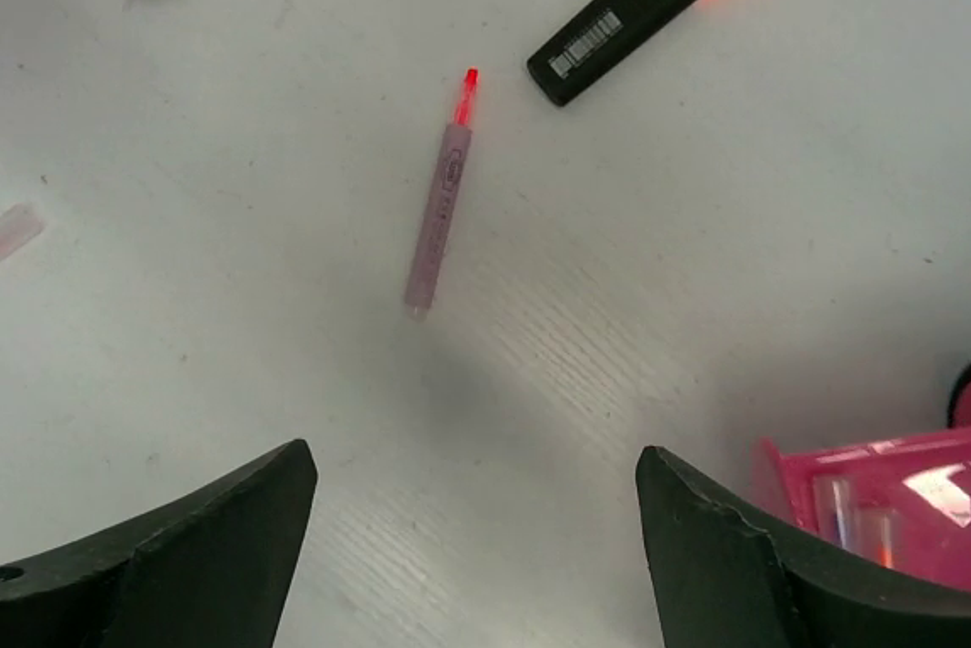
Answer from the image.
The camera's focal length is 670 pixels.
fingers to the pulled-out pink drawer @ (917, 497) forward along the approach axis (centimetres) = 3
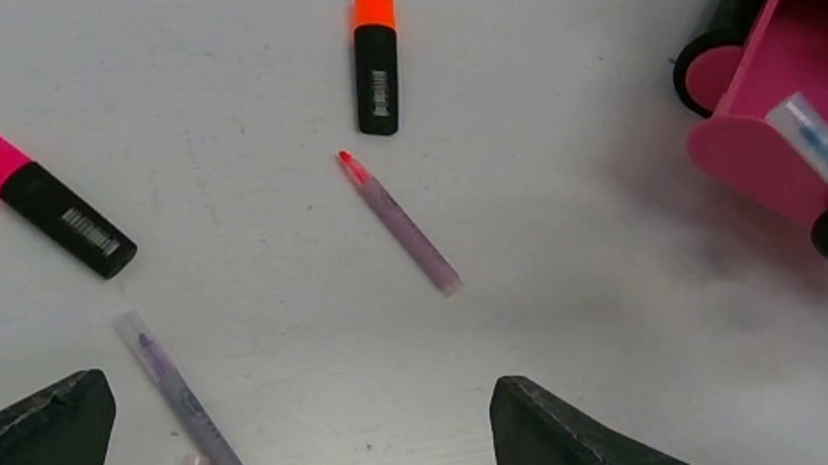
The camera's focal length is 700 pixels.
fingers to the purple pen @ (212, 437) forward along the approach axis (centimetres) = 8
